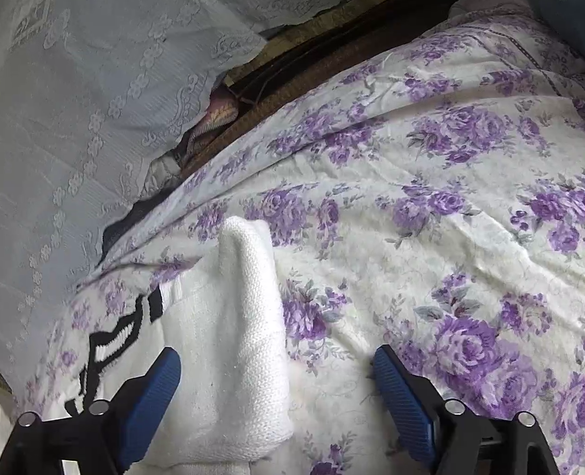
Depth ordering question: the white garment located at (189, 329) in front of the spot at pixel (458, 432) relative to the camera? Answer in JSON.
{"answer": false}
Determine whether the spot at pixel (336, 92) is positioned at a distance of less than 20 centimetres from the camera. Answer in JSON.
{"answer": false}
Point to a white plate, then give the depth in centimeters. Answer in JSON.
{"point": null, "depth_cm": null}
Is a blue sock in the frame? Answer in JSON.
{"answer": false}
